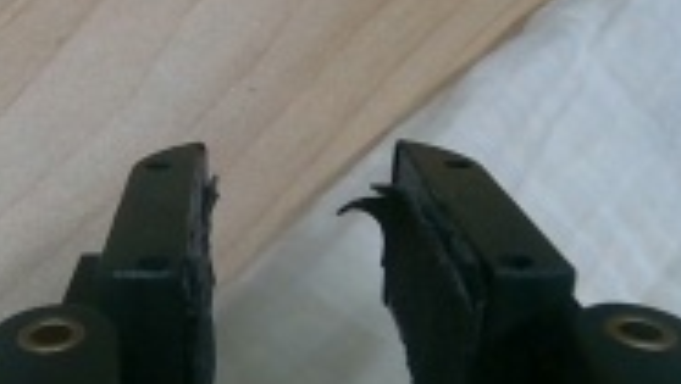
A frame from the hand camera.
Depth-wise, the spot at pixel <97, 250> exceeds the spot at pixel <49, 330> by 57 mm.
Depth-wise, the spot at pixel <492, 159> exceeds the spot at pixel <140, 371> by 78 mm.
Depth-wise, the spot at pixel <272, 159> exceeds the spot at pixel <481, 349> by 66 mm.
Relative to the camera, the spot at pixel <97, 349> sits at a depth of 70 mm.
The distance from the spot at pixel <272, 159> to the spot at pixel <492, 159> is 42 mm.
The distance of the spot at pixel <140, 371> from the spot at pixel <481, 349> is about 34 mm.
